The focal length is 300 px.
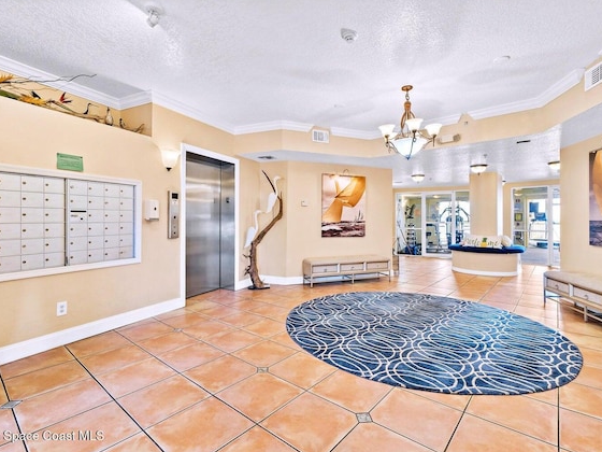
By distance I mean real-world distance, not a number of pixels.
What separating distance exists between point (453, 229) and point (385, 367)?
8946 mm

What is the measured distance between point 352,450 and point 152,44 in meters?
3.77

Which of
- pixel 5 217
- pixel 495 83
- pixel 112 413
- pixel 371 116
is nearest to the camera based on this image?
pixel 112 413

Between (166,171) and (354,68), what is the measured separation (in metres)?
2.84

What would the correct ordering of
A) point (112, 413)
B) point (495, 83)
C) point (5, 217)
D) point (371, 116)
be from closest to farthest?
1. point (112, 413)
2. point (5, 217)
3. point (495, 83)
4. point (371, 116)

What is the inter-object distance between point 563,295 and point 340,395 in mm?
3713

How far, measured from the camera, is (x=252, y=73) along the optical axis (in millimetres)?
3507

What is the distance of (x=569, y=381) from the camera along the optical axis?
7.85 feet

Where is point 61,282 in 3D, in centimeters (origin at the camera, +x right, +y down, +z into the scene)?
(-256, 61, 320)

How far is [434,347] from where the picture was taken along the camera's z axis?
306 centimetres

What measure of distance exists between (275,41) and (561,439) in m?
3.73

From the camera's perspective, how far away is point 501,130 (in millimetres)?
4422

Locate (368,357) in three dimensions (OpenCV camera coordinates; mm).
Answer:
(651, 1273, 2847)

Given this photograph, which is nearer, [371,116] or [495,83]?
[495,83]

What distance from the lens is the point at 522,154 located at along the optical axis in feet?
17.8

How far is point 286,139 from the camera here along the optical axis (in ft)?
16.9

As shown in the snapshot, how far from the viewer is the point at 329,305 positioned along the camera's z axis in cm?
458

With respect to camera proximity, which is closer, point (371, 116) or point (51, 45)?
point (51, 45)

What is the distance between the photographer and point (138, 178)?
3.86 meters

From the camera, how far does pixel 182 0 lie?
2339 mm

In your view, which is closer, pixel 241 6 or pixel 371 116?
pixel 241 6

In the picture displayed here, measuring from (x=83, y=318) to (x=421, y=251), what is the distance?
33.6 feet

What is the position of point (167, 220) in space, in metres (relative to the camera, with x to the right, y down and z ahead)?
(-1.91, -0.08, 4.26)
